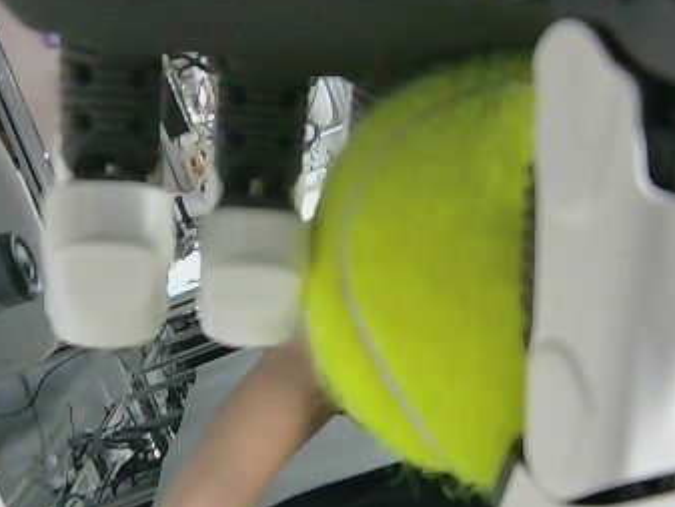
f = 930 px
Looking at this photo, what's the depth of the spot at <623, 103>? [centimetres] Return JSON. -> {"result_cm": 7.6}
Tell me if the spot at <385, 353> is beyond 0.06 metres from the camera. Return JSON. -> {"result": true}
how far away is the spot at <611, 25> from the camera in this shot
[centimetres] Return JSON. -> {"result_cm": 7.6}
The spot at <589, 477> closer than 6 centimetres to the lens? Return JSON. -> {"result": false}
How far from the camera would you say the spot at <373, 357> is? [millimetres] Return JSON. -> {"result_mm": 121}
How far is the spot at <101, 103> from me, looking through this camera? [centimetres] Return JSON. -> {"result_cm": 13.6}
